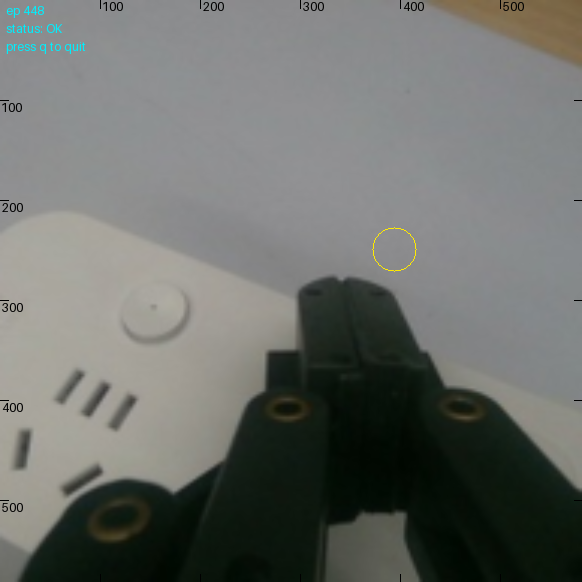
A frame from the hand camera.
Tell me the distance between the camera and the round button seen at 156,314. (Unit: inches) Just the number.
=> 4
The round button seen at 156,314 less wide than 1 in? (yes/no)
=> yes
